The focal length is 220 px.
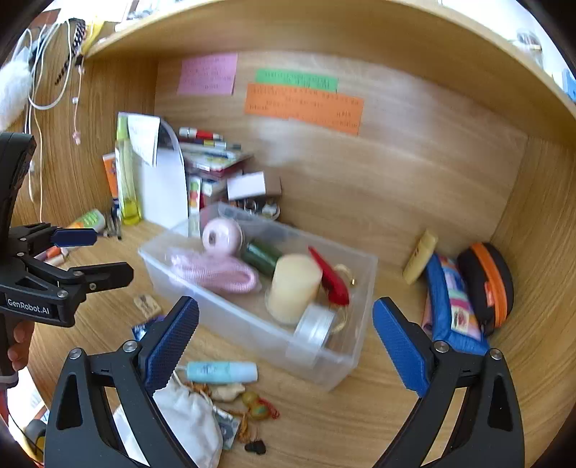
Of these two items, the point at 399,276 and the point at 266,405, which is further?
the point at 399,276

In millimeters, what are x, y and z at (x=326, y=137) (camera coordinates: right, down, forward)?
(71, -171, 342)

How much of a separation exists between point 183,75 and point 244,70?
0.517ft

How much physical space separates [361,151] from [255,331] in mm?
311

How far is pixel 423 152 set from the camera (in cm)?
29.2

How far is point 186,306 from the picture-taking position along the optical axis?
0.094 metres

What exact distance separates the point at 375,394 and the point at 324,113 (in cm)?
40.6

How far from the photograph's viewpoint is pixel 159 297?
259 mm

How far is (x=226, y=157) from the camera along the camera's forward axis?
347mm

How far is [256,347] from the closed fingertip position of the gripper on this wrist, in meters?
0.112

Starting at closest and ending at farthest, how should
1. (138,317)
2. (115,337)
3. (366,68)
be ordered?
(115,337), (138,317), (366,68)

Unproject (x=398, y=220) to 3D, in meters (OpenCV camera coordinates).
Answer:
(0.205, -0.034, 0.362)

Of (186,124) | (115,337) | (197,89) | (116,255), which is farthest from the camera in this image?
(186,124)

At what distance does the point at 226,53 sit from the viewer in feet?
1.000

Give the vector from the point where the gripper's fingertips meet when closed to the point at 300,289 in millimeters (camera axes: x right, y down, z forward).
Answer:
(15, 16, 101)

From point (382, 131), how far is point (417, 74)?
4.85 inches

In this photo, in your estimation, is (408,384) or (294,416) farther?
(294,416)

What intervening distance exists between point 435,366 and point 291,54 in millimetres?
423

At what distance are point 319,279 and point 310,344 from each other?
3.43 inches

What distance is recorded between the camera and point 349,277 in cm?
29.9

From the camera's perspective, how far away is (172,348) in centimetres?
7.4

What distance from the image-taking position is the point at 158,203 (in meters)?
0.370

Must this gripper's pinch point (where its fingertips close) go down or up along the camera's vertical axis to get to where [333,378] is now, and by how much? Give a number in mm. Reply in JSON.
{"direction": "down", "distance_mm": 94}

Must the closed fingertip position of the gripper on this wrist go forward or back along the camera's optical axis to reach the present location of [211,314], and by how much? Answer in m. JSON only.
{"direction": "forward", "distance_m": 0.080}

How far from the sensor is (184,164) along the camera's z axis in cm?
32.3

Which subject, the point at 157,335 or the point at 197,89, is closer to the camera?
the point at 157,335

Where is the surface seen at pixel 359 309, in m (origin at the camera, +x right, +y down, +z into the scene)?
(0.084, 0.078, 0.230)
